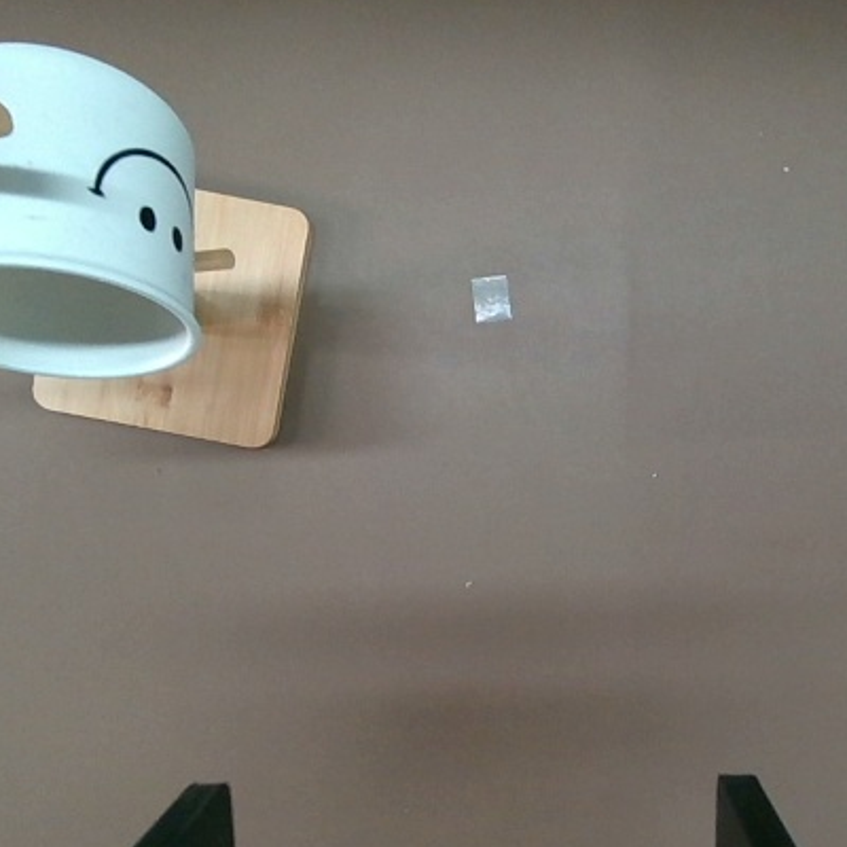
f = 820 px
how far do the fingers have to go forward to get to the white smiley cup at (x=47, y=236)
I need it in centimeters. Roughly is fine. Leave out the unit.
10
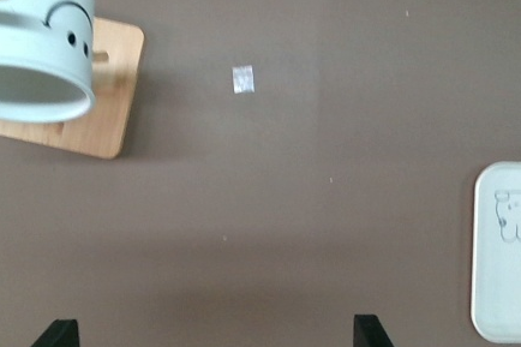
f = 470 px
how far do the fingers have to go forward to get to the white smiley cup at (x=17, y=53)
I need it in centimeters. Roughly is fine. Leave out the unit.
11
